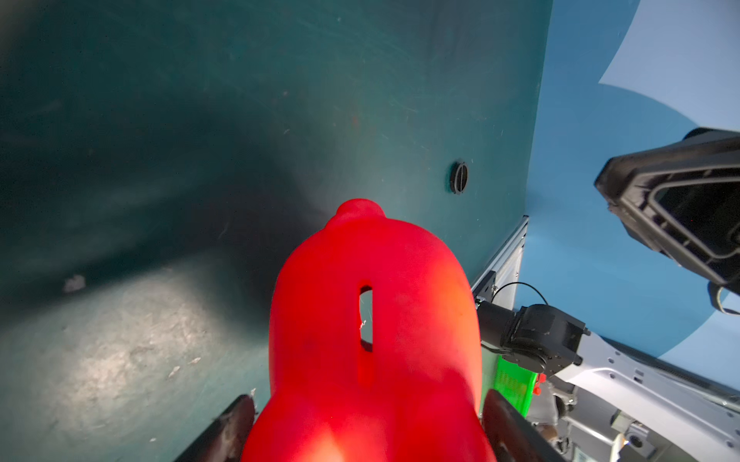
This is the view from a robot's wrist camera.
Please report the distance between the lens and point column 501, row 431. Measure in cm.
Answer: Approx. 7.8 centimetres.
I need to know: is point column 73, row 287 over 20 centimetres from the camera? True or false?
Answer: False.
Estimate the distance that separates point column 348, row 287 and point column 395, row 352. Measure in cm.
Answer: Approx. 2.6 centimetres.
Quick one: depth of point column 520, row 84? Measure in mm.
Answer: Approx. 383 millimetres.
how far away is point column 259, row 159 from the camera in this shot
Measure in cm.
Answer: Approx. 14.1 centimetres.
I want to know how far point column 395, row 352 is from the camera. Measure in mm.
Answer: Approx. 88 millimetres.
